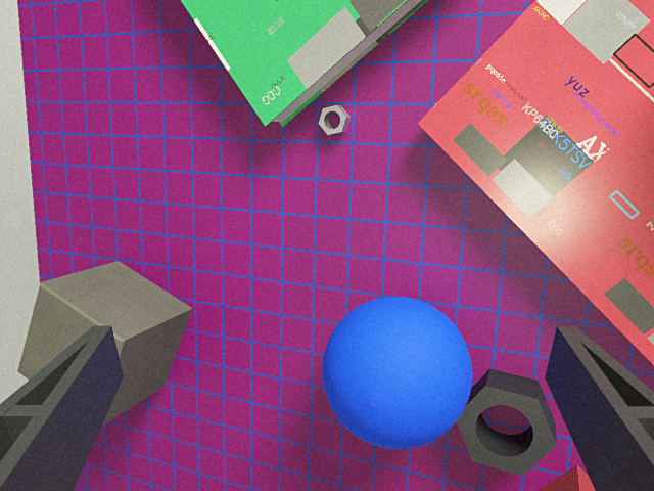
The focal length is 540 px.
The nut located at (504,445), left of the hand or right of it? right
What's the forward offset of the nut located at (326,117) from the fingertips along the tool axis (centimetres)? about 17.2 cm
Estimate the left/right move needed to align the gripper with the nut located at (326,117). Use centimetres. left: 0.3 cm
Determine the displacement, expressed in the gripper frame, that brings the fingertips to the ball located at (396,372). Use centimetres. right: 2.5 cm, then down: 6.8 cm, then forward: 7.2 cm
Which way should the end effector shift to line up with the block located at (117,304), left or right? left
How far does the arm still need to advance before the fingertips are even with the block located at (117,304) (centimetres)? about 15.1 cm
